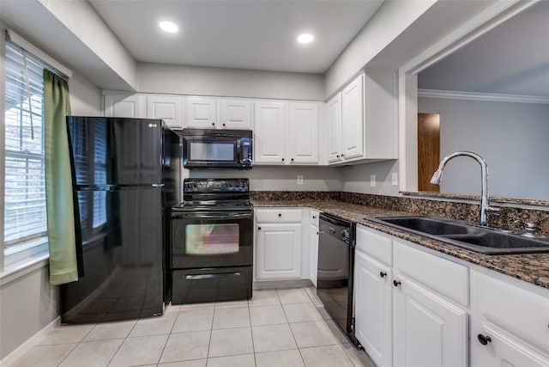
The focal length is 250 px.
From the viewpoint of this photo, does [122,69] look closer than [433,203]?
No

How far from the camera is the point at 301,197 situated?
3178mm

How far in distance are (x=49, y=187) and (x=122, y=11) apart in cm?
142

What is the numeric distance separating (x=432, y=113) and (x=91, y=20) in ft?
12.5

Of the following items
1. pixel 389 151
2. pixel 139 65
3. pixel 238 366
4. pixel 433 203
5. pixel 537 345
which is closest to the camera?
pixel 537 345

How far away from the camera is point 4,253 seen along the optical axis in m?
1.51

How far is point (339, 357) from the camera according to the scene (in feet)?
5.16

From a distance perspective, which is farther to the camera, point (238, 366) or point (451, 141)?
point (451, 141)

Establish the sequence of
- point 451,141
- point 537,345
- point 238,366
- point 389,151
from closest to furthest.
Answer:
point 537,345 < point 238,366 < point 389,151 < point 451,141

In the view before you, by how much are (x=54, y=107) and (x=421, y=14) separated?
252cm

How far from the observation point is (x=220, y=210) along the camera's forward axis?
2.31m

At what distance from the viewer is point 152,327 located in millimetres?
1918

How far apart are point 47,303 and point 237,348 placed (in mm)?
1441

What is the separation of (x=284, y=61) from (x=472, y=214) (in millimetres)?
2202

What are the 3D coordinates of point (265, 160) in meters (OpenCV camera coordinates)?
(-0.10, -0.27, 2.86)

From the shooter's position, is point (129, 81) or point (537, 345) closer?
point (537, 345)

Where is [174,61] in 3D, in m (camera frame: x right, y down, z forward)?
(-1.08, -1.32, 2.68)

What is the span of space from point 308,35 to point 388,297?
2.13 meters

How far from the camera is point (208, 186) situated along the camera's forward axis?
2.90 meters

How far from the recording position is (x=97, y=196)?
194 centimetres

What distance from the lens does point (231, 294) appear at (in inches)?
90.8

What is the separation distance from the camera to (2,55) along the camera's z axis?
4.83ft

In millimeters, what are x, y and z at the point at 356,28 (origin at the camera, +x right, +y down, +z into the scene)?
(688, -1296, 2072)
